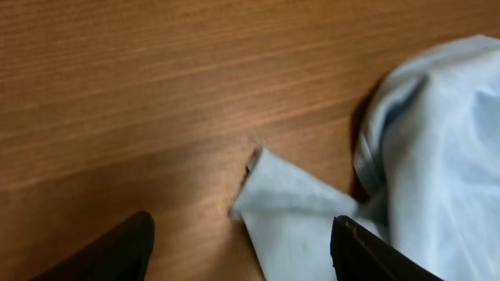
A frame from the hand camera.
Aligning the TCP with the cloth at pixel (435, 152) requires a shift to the right.
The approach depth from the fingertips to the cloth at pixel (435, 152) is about 6 cm.
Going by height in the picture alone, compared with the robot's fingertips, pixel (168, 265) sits lower.
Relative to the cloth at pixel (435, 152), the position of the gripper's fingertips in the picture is lower.
